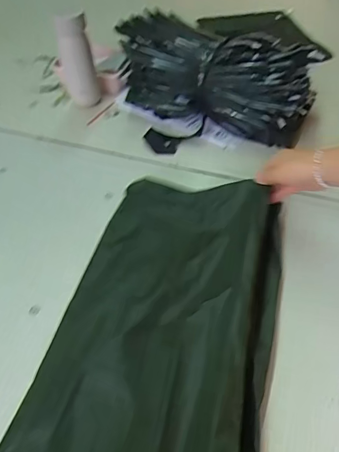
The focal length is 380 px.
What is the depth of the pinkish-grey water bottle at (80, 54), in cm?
76.8
